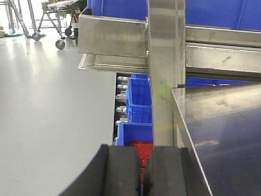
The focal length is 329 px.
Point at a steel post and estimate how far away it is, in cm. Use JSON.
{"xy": [165, 37], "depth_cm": 54.3}
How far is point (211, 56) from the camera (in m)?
0.596
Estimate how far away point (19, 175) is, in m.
1.554
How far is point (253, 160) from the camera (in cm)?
35.9
